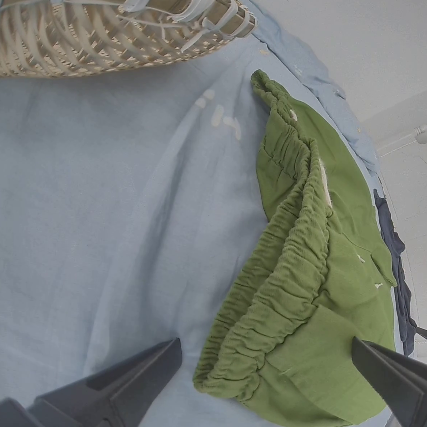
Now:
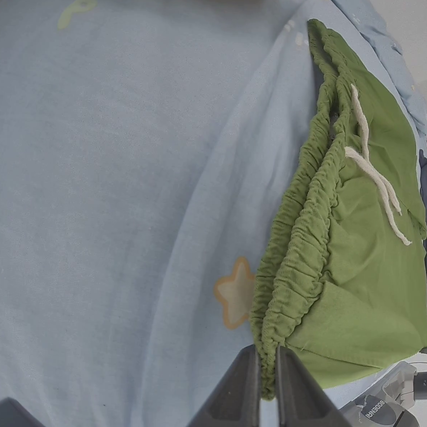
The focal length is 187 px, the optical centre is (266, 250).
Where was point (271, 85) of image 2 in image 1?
[172, 206]
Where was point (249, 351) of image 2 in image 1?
moved
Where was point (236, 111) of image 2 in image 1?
[112, 283]
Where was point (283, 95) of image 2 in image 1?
[192, 215]
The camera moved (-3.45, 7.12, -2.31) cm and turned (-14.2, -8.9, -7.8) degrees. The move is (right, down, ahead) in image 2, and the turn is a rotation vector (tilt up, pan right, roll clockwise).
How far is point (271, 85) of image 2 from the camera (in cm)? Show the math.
Match in image 1: (172, 206)
Lens distortion: too large to triangulate
Depth by eye ≈ 11.1 cm
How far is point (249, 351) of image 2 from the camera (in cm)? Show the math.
Match in image 1: it moved, so can't triangulate
Depth by eye ≈ 8.0 cm
